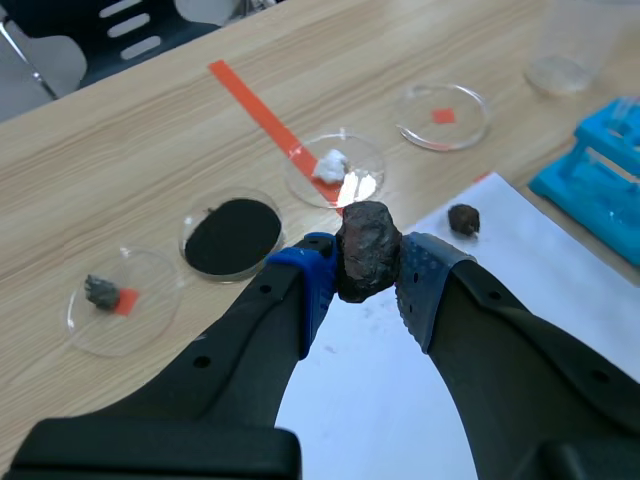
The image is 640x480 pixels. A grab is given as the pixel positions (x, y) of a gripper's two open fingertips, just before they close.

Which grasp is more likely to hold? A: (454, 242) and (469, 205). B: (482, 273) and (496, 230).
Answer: A

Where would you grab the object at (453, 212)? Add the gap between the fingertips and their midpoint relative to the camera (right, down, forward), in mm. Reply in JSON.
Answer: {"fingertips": [[432, 213], [491, 237]], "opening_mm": 48, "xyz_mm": [110, -17, 313]}

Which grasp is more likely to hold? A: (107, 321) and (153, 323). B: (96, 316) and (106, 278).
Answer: B

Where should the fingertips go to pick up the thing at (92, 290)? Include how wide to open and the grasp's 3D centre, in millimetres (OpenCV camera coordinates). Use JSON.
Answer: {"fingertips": [[85, 318], [126, 276]], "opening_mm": 41, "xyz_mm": [-167, 38, 301]}

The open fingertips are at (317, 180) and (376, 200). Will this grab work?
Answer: No

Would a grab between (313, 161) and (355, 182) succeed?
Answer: Yes

